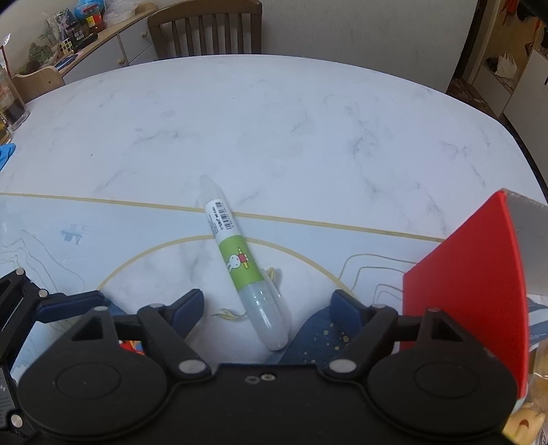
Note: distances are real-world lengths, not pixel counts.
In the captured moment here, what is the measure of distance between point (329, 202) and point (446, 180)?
0.14m

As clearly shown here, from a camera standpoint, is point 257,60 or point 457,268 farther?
point 257,60

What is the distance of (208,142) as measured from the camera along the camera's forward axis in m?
0.24

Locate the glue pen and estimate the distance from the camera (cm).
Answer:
(236, 259), 16.1 cm

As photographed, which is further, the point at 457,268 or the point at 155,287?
the point at 155,287

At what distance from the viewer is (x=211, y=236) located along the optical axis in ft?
0.62

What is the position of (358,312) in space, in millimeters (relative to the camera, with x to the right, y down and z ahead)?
(41, 36, 110)

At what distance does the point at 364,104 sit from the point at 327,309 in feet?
0.80

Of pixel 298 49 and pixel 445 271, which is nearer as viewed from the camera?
pixel 445 271

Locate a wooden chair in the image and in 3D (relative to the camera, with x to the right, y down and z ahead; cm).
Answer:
(205, 27), at (-24.9, -80.6, 72.6)

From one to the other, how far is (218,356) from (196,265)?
0.07 m

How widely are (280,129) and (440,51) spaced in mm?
1050

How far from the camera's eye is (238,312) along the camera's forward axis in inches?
6.39

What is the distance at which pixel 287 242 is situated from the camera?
0.609ft

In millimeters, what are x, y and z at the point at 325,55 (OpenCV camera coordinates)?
(227, -724, 834)

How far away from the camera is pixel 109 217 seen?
199 millimetres

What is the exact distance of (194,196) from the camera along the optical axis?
0.21m

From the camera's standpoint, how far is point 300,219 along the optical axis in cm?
19.4

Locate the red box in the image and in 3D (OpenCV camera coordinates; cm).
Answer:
(472, 291), at (9.2, 2.6, 8.6)

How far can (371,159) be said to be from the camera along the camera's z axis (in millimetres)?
224
